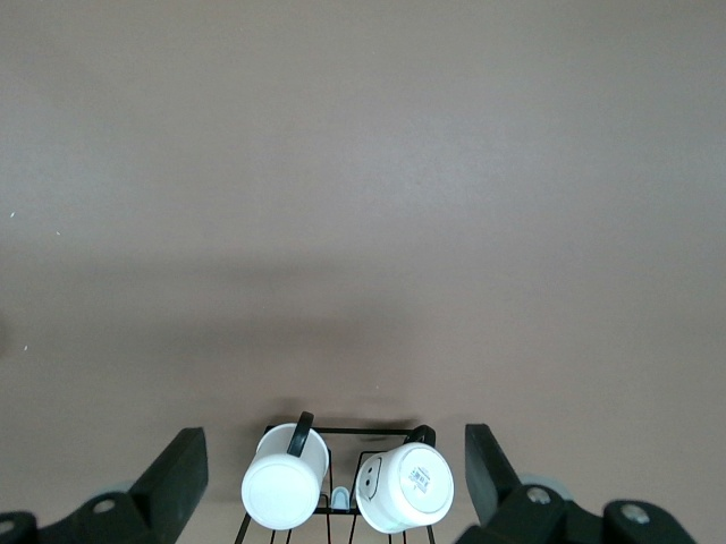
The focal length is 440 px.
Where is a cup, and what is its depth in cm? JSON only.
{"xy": [286, 473], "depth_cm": 49.0}
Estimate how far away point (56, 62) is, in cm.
55.5
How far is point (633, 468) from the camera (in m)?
0.652
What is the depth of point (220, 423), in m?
0.639
